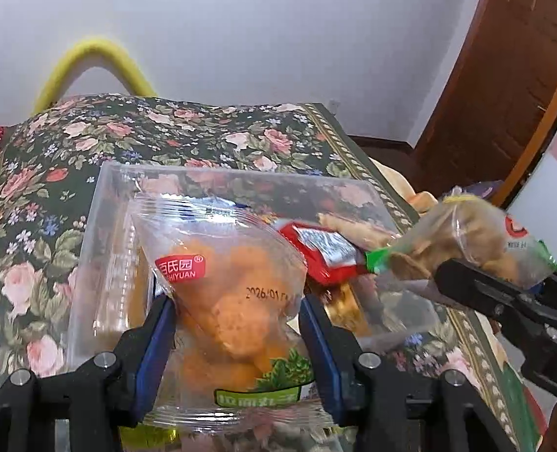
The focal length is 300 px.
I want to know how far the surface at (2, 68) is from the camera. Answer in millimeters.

695 mm

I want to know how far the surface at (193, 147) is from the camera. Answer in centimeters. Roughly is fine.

43 cm

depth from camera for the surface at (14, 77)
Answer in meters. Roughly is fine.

0.76 m

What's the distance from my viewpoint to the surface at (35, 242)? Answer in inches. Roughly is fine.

8 in

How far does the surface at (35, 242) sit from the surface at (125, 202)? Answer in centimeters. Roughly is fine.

11 cm

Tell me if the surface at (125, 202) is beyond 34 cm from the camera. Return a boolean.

False

